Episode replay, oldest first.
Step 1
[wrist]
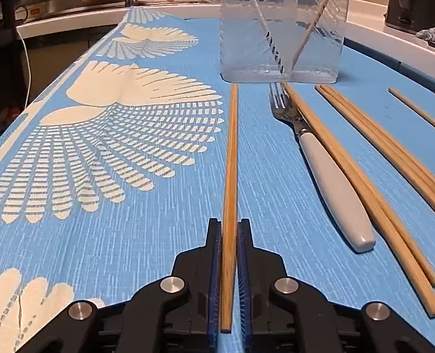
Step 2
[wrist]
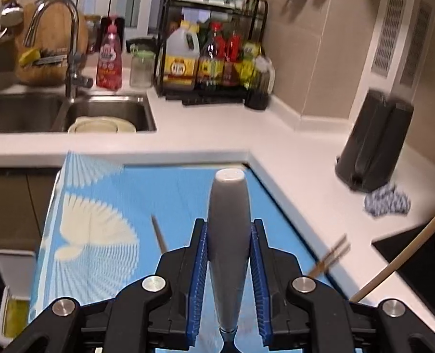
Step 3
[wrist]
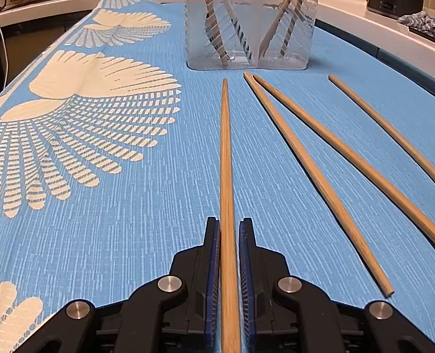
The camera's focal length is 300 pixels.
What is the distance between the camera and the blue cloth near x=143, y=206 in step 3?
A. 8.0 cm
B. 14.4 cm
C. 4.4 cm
B.
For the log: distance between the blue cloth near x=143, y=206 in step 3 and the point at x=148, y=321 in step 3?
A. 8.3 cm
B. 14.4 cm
A.
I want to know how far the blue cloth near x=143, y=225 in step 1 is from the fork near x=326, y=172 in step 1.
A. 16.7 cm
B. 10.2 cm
B.
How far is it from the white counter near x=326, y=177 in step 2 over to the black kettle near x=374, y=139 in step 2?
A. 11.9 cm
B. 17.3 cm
B.
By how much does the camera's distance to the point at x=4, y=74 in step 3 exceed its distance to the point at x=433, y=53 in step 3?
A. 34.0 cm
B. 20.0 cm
A.
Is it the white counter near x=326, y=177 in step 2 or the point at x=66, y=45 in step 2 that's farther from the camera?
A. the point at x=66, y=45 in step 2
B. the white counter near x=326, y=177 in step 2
A.
